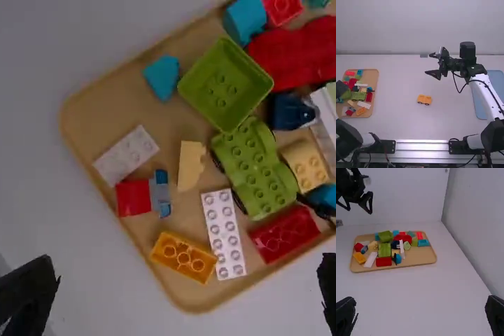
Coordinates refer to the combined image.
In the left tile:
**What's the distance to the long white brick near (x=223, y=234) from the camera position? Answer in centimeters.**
28.2

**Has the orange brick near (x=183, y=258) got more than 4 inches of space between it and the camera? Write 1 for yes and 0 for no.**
1

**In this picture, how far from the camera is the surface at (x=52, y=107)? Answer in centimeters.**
29.1

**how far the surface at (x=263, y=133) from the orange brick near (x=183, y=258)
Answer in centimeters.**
14.6

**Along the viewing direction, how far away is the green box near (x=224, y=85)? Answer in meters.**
0.258

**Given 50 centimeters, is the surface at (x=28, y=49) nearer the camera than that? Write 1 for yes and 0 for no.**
1

